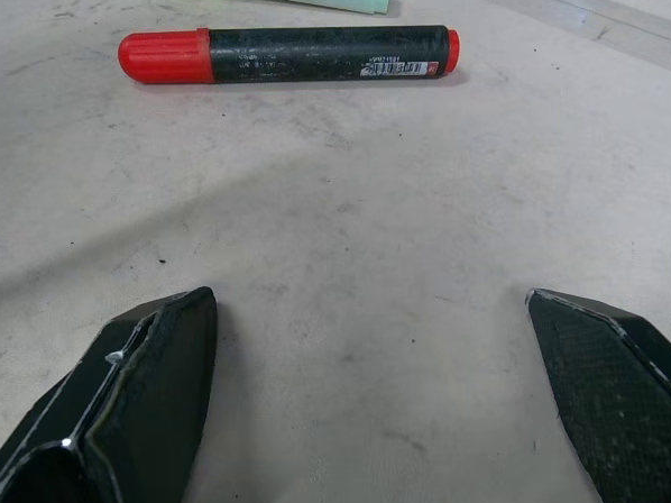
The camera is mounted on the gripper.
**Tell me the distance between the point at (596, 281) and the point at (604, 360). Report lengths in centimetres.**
About 4.6cm.

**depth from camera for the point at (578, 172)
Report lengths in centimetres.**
About 13.8cm.

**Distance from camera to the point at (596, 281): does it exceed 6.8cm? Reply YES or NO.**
YES.

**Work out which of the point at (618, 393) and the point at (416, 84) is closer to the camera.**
The point at (618, 393).

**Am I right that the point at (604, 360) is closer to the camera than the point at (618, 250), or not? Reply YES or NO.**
YES.

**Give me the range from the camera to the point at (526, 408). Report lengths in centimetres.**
About 9.3cm.

